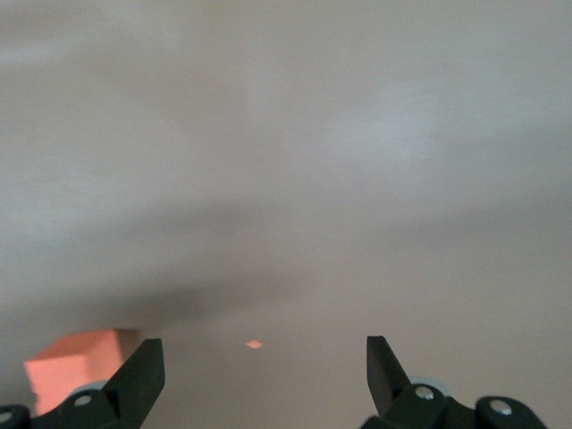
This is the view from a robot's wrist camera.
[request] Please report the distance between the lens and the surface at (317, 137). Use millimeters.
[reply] 372
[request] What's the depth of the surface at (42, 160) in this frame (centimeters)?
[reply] 37.0
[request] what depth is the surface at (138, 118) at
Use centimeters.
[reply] 36.7
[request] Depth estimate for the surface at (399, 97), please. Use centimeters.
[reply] 36.8
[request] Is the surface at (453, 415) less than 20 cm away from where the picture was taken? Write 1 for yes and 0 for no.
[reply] 1
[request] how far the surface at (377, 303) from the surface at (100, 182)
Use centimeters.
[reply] 33.5
